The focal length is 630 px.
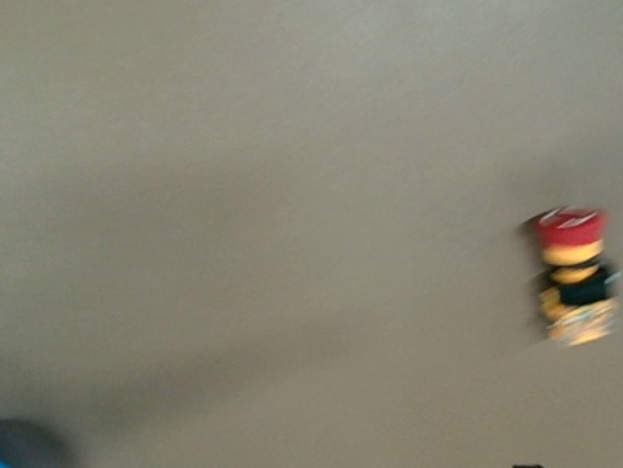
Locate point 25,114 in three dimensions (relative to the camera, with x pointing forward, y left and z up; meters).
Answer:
(0.336, 0.146, 0.061)

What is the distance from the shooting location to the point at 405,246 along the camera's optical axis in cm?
36.7

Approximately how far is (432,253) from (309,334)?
0.287 ft

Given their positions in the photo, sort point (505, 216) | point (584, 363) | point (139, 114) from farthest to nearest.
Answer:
point (584, 363) > point (505, 216) > point (139, 114)

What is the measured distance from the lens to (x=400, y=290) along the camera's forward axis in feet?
1.22

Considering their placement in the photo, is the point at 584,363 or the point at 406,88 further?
the point at 584,363

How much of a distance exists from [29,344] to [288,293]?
5.73 inches

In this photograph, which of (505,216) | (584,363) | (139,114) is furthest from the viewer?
(584,363)

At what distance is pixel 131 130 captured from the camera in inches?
13.46

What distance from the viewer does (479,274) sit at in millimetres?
374

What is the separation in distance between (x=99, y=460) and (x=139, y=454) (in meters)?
0.02

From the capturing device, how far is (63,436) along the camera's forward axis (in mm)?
373

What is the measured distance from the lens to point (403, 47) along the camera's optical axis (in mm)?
344

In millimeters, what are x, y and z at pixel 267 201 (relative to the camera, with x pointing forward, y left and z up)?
(355, 24, 18)

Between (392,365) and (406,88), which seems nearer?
(406,88)

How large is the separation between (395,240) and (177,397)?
0.519 feet

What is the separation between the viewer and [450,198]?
363 mm

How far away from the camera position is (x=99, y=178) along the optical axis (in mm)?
345

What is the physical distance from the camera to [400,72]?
346mm

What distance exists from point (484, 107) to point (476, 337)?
0.14 m

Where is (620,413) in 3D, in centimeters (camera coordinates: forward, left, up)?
(40.3, -20.9, -12.2)

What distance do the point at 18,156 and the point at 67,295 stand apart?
7.8 centimetres
